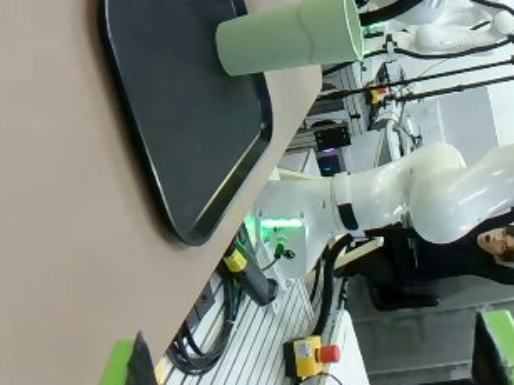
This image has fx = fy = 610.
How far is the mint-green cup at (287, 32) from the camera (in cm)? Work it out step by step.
Physical size: about 6.9 cm
Edge pixels: (282, 6), (294, 66)
Size in pixels = sqrt((294 - 282)^2 + (66 - 6)^2) = 61 px
Distance from the camera = focal length * physical size / size in pixels = 610 * 6.9 / 61 = 69.0 cm
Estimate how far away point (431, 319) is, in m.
4.071
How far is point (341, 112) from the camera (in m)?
2.895
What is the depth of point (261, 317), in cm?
104.7
